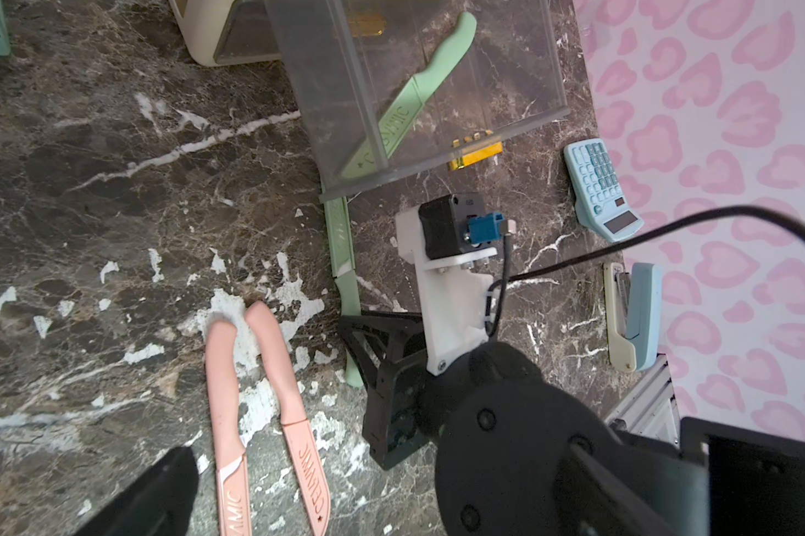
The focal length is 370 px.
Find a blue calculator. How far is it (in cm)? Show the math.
Pixel: (604, 213)
Edges: (571, 143), (621, 240)
Apparent size = √((621 - 571)² + (240 - 143)²) = 109 px
Real size ≈ 14.7 cm
Depth = focal length × real size / apparent size = 370 × 14.7 / 109 = 49.9 cm
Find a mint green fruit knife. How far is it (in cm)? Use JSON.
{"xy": [428, 85], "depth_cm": 25.5}
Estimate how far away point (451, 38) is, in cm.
26.9
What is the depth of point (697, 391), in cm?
66.9
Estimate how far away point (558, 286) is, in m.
0.496
